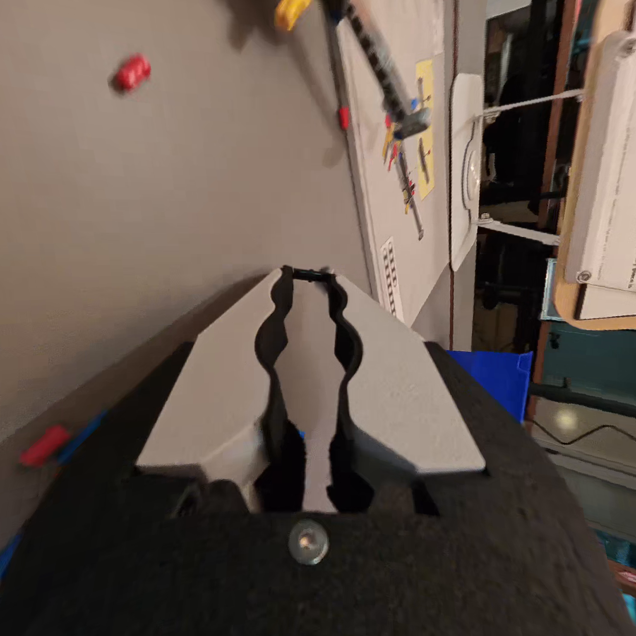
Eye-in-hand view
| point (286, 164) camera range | 152 mm. |
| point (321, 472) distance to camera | 219 mm. |
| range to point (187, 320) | 119 mm. |
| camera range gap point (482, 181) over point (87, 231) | 2998 mm. |
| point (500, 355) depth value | 355 mm. |
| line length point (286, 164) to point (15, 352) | 122 mm. |
